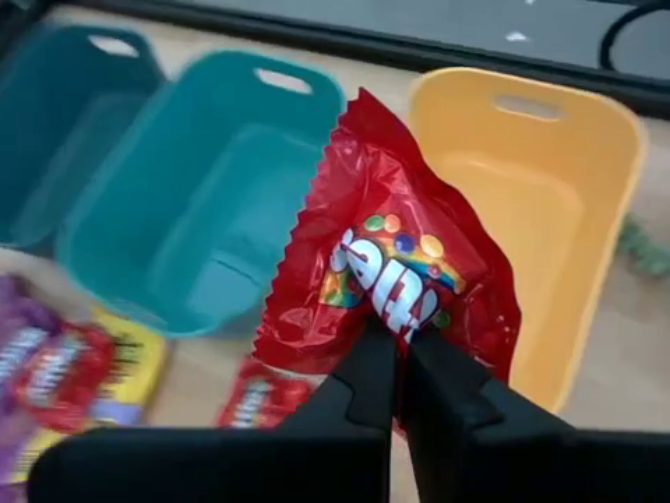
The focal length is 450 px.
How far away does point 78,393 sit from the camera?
1.066 ft

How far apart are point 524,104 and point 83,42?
1.289 ft

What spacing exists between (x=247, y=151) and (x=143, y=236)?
0.375 ft

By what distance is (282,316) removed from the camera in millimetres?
107

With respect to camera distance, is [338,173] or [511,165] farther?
[511,165]

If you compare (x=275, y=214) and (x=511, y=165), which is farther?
(x=275, y=214)

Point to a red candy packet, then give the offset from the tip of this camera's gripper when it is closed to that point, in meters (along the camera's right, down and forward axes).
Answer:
[385, 266], offset (-0.003, -0.016, -0.012)

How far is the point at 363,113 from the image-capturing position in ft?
0.35

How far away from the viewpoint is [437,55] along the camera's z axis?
1.245 feet

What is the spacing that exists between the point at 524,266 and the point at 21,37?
2.056ft

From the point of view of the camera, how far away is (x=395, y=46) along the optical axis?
15.67 inches

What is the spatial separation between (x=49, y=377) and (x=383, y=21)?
5.337 ft

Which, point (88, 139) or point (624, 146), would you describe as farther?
point (88, 139)

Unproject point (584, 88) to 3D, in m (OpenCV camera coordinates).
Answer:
(0.189, -0.123, 0.334)

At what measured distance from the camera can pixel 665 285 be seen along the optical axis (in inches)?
11.18

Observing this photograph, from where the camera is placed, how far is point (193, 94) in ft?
1.19

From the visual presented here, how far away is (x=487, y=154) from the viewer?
0.34 metres

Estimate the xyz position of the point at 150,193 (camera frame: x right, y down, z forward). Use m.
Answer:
(-0.144, -0.045, 0.359)
